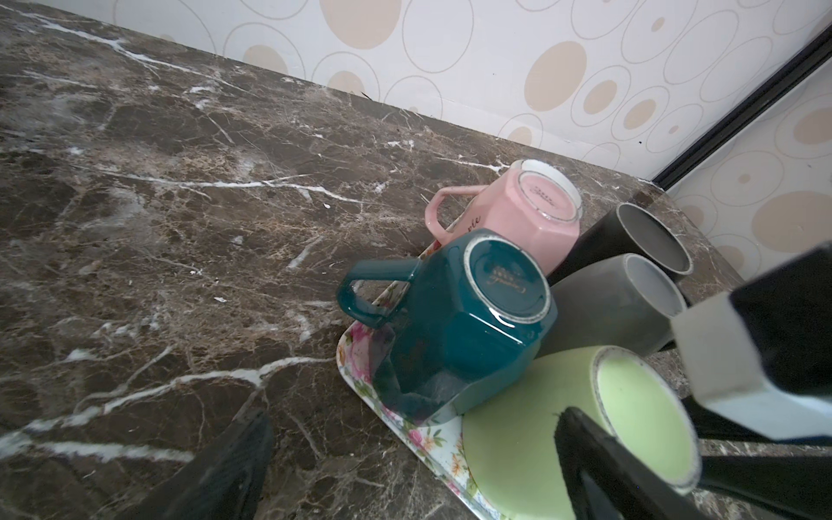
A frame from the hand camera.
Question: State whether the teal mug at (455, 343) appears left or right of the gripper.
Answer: right

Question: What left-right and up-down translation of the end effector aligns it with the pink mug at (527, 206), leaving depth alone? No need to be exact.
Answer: 8 cm right, 3 cm up

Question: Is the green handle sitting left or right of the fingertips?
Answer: left

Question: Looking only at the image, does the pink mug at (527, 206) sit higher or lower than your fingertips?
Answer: higher

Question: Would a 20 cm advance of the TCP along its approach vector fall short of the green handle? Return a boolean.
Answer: false

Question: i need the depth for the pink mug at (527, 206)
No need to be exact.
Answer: approximately 19 cm

